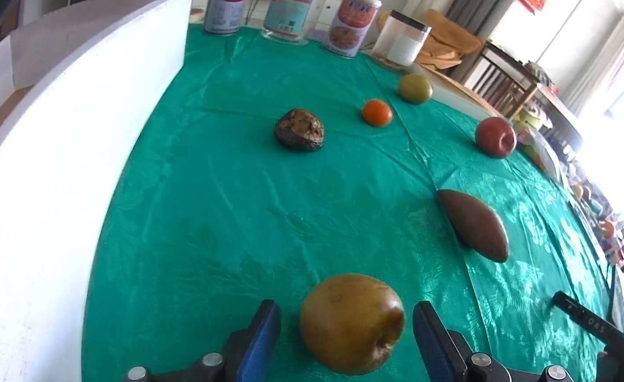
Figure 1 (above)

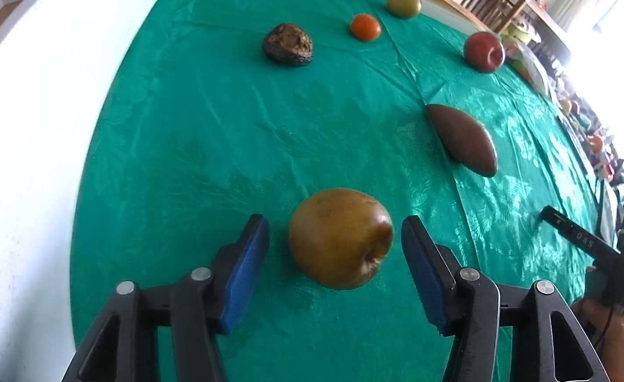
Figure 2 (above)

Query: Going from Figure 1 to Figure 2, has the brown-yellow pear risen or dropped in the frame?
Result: risen
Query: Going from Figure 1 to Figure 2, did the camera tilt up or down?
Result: down
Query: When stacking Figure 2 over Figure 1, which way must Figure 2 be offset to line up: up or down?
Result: down
